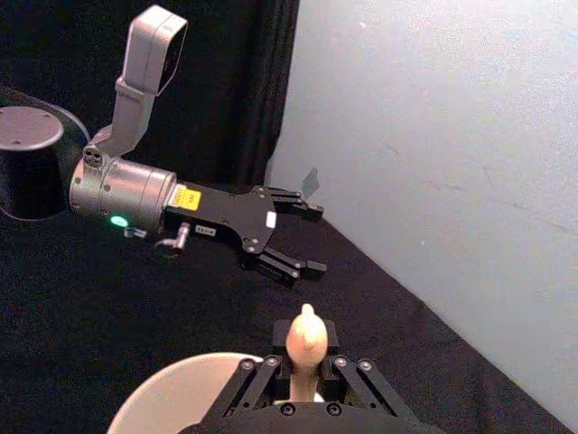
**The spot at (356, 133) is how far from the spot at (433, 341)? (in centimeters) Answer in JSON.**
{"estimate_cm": 38.3}

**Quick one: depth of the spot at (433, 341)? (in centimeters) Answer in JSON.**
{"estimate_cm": 42.6}

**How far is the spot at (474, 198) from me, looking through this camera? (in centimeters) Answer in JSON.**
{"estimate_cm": 44.7}

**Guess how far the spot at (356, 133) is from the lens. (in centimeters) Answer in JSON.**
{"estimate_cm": 65.4}

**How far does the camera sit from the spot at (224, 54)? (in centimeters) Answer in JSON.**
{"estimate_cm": 85.7}

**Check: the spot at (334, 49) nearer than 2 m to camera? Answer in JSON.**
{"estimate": true}

